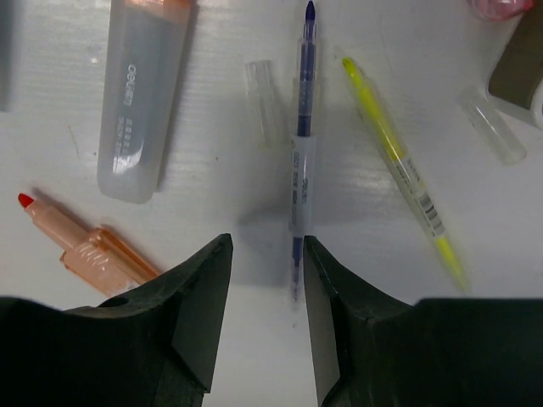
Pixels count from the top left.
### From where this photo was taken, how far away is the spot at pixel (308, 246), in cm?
12.7 cm.

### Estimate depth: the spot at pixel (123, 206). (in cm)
15.2 cm.

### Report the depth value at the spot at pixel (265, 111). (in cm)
13.1 cm.

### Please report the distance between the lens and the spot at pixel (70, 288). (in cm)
17.7 cm.

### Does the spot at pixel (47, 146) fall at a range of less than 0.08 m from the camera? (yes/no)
No.

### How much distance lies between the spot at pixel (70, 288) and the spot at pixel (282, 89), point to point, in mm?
153 mm.

